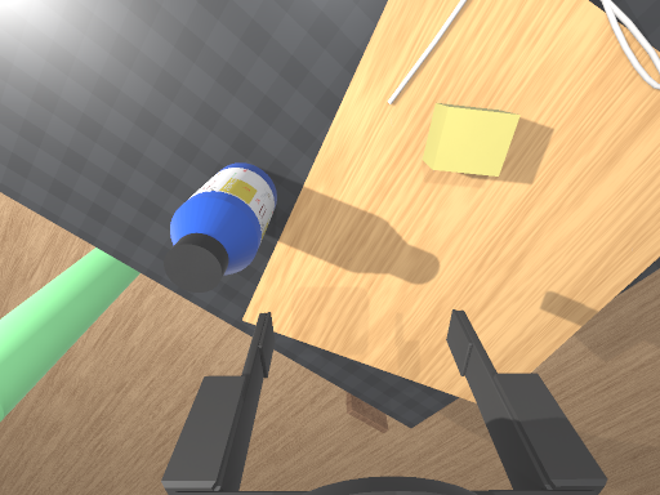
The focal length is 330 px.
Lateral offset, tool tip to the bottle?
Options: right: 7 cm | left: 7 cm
left: 7 cm
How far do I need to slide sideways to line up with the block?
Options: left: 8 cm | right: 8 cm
right: 8 cm
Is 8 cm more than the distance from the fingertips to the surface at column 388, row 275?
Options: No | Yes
No
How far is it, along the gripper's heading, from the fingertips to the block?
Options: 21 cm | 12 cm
12 cm
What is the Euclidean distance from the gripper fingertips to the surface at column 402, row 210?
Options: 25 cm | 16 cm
16 cm
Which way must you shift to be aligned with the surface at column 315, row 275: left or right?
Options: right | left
left
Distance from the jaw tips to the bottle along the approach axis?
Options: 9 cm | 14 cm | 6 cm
6 cm
